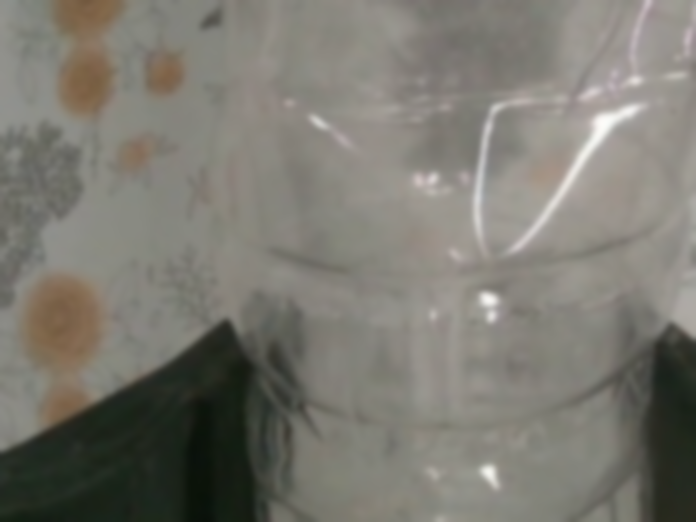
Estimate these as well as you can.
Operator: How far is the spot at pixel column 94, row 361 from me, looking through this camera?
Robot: 39.4cm
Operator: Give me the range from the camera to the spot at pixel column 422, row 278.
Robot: 8.7cm
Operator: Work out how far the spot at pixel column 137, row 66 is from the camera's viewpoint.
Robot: 39.8cm
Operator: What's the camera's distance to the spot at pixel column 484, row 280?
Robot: 8.7cm
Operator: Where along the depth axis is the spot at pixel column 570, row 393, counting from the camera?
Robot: 9.4cm
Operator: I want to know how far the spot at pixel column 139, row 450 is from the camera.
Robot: 8.9cm
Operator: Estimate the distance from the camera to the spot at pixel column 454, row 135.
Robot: 8.5cm
